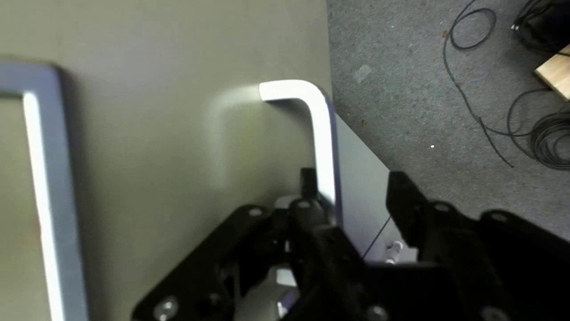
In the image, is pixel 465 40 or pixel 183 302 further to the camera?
pixel 465 40

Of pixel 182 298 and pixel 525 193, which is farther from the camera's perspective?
pixel 525 193

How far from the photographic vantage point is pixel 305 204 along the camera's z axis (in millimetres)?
126

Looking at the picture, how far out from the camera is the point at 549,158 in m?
0.998

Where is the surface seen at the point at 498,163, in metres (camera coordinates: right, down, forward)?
(0.683, 0.010, 1.057)

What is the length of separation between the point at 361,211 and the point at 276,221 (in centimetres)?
65.2

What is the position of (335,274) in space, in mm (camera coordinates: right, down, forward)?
(12, 29, 82)

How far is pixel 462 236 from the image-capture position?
0.100 metres

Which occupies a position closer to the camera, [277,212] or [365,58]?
[277,212]

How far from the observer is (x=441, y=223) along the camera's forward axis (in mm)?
112

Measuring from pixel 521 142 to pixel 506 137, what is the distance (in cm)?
4.3

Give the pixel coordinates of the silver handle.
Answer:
[323,146]

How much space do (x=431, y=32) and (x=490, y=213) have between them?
116.6 cm

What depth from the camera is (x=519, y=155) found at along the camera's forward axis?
3.376ft

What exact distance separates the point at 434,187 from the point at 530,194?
0.273m

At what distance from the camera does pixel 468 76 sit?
1.073 m

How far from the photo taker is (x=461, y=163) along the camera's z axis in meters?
1.109

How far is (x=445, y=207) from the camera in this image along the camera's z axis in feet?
0.416
